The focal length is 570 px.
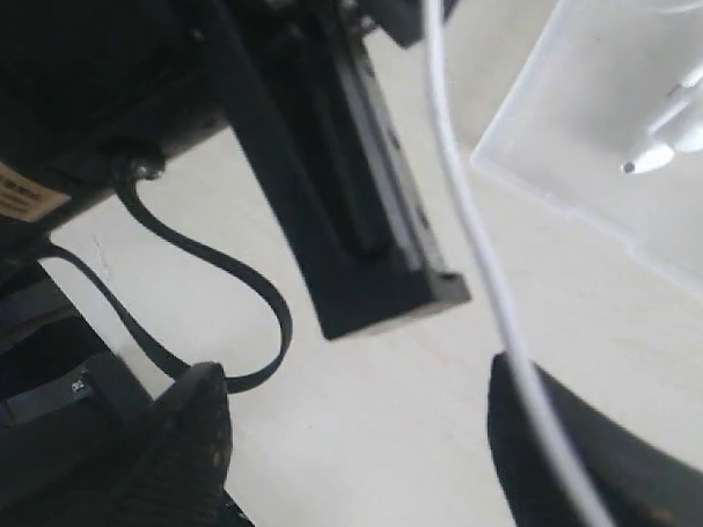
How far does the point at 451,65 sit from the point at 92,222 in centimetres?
33.0

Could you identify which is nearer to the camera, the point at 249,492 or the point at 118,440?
the point at 118,440

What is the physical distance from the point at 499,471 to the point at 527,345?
0.445 ft

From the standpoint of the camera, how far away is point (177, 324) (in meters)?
0.41

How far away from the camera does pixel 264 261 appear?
337 mm

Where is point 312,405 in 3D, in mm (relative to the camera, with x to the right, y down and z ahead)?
(-23, 83, 336)

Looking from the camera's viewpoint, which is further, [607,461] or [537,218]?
[537,218]

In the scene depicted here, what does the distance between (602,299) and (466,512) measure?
12.9cm

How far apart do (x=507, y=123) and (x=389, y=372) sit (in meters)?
0.14

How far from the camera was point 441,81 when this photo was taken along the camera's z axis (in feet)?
0.79

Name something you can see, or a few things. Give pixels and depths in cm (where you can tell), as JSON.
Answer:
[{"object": "pale slab", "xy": [581, 114], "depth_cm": 21.2}, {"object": "black robot cable", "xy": [253, 277]}]

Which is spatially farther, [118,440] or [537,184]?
[537,184]

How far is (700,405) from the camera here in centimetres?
20.8

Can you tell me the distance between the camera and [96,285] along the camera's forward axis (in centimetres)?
46.5

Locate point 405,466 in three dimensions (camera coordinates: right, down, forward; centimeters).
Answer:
(2.8, 10.4, 30.0)

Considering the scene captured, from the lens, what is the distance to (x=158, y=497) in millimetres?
83

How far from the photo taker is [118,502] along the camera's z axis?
0.235 ft

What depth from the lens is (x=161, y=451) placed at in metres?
0.09
